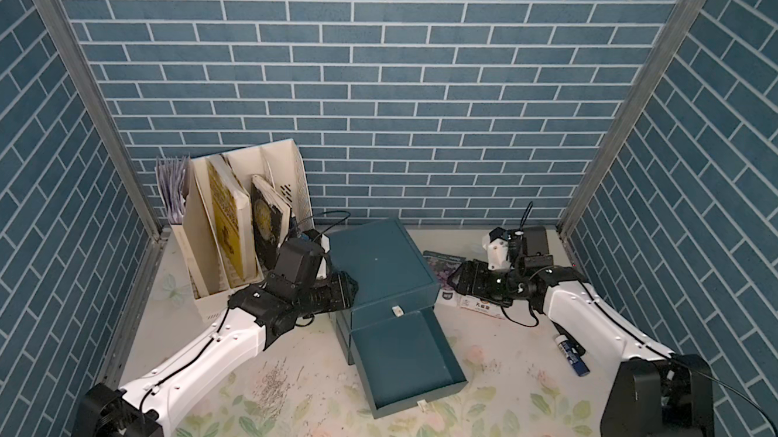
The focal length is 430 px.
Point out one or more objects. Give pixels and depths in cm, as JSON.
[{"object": "purple striped folder", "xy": [172, 172], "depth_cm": 92.5}, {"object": "small blue white tube", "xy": [573, 356], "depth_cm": 96.4}, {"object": "dark sunflower cover book", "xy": [271, 212], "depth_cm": 100.3}, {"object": "yellow cover book", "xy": [236, 223], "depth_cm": 95.7}]
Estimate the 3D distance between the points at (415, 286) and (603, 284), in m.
0.607
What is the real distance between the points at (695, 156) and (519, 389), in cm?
56.8
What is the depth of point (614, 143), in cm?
105.0
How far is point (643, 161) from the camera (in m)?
0.965
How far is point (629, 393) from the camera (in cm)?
46.5
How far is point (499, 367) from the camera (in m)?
0.967
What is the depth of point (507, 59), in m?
0.905
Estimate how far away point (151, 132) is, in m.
1.035
